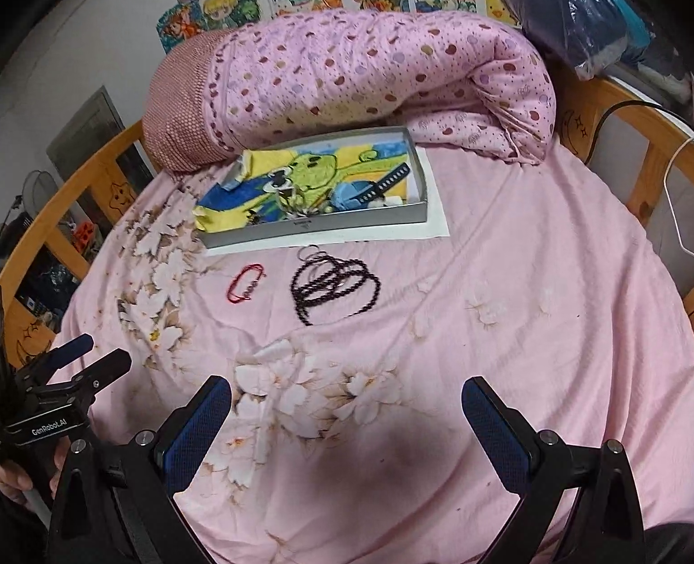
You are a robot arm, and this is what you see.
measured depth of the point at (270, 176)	499 millimeters
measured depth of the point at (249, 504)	176 millimeters
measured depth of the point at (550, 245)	268 millimeters
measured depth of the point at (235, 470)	198 millimeters
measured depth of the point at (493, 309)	247 millimeters
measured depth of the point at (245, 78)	432 millimeters
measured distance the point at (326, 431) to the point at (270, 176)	460 millimeters
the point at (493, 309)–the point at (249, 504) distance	300 millimeters
